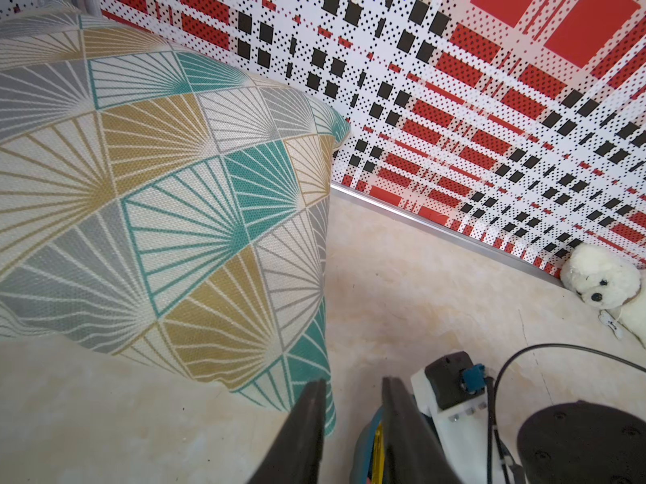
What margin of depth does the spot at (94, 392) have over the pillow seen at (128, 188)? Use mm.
72 mm
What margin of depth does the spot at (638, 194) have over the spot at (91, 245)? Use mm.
264 mm
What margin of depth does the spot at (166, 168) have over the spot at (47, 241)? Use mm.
32 mm
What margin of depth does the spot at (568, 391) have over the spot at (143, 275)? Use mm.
220 mm
